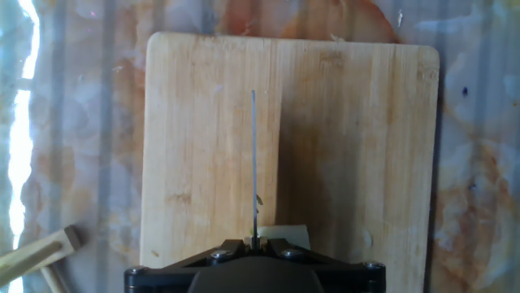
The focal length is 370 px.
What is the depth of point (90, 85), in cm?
30.4
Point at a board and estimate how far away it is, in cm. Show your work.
Position in the image: (357, 146)
Edges: (143, 152), (431, 171)
Apparent size = sqrt((431 - 143)^2 + (171 - 152)^2) = 289 px
Real size ≈ 23.4 cm
Distance from the camera = focal length * real size / apparent size = 370 * 23.4 / 289 = 30.0 cm
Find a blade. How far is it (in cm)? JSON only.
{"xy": [254, 163], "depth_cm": 28.4}
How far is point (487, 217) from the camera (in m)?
0.327
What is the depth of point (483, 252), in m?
0.329
